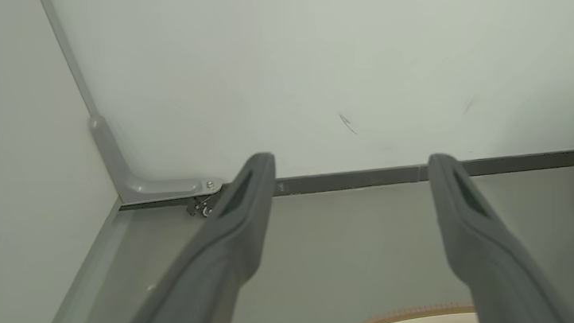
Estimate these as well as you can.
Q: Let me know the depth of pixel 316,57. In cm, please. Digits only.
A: 76.0
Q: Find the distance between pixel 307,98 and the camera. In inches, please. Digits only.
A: 32.0
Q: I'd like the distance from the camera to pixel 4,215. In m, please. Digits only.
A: 0.617
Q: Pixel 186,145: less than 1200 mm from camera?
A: Yes.
